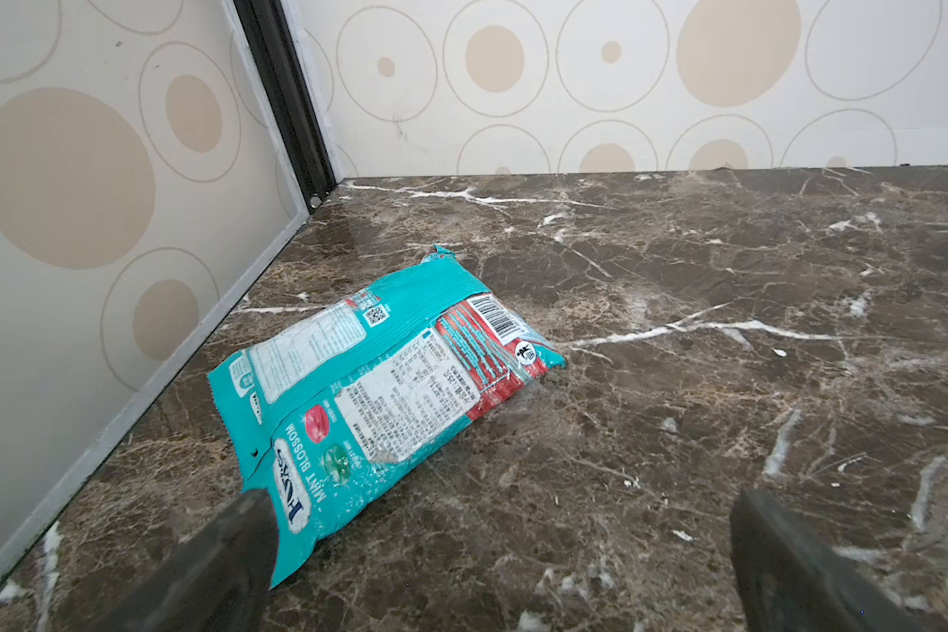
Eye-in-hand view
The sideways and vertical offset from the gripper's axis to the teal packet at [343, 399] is 3 inches left and 3 inches down.
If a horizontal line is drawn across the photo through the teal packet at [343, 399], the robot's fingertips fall below it.
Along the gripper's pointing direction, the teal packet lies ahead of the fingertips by 4 inches.
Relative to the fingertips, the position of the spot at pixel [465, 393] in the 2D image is higher.
